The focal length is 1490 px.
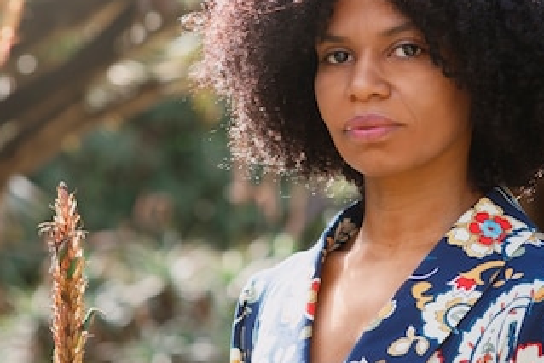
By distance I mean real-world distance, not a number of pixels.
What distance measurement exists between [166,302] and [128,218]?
496cm

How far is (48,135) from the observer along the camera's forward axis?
17.3ft

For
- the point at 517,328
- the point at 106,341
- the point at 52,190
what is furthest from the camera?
the point at 52,190

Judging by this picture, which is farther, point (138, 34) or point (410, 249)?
point (138, 34)

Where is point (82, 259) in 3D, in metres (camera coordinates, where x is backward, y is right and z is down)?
(-1.19, -0.15, 0.06)

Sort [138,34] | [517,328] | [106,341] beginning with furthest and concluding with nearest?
1. [106,341]
2. [138,34]
3. [517,328]

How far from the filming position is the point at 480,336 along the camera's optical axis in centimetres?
164

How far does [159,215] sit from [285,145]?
6.87 metres

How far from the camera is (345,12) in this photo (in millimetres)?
1811

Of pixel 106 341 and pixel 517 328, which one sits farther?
pixel 106 341

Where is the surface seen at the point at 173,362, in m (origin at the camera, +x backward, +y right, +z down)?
(-6.61, -0.43, 0.79)

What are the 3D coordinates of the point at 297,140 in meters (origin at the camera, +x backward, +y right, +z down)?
(-2.08, 0.04, -0.06)

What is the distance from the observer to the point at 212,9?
7.00 feet

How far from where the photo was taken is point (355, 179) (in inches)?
82.5

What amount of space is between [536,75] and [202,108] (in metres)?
4.24

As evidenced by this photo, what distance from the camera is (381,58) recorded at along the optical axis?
1772 millimetres

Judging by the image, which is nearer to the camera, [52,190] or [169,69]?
[169,69]

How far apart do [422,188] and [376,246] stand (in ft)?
0.34

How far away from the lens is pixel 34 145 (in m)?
5.24

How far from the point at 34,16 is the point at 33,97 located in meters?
0.28

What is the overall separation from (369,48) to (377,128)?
98 mm

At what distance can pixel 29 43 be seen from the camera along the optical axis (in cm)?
522

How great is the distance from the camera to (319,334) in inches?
72.7
